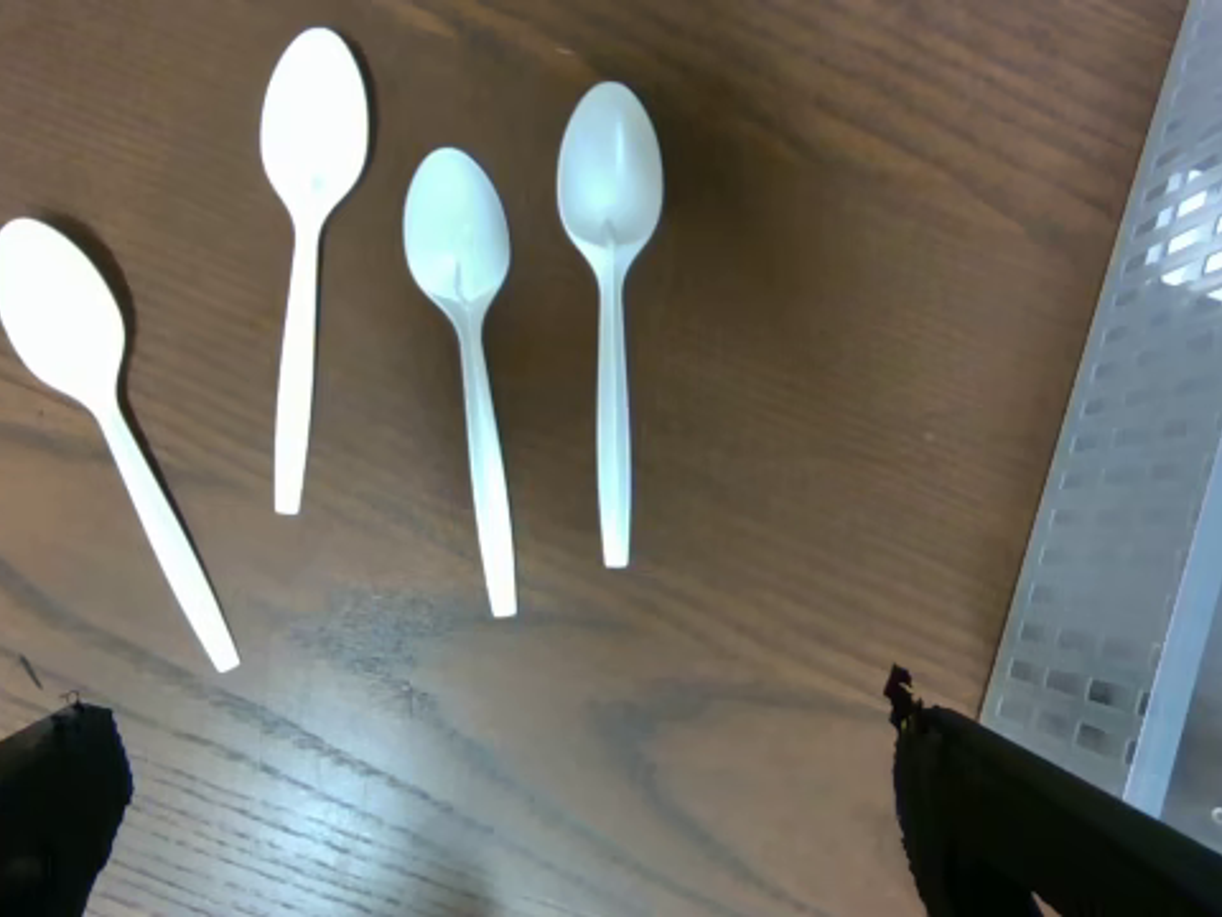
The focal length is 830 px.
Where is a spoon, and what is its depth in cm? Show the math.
Location: (54, 301)
Edges: (12, 220), (234, 665)
Apparent span = √((234 − 12)² + (665 − 220)²) = 497 px
Actual span ≈ 17.0 cm
Depth = focal length × actual span / apparent span = 830 × 17.0 / 497 = 28.4 cm
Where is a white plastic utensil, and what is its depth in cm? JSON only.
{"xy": [316, 105], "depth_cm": 29.0}
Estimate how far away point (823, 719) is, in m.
0.289
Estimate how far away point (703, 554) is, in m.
0.292
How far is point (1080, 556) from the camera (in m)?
0.265
